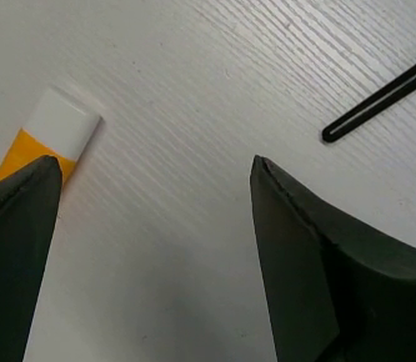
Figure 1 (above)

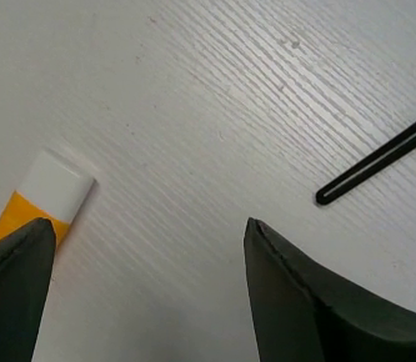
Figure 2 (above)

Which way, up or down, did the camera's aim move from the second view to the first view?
Down
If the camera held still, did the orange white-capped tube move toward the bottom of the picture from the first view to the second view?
Yes
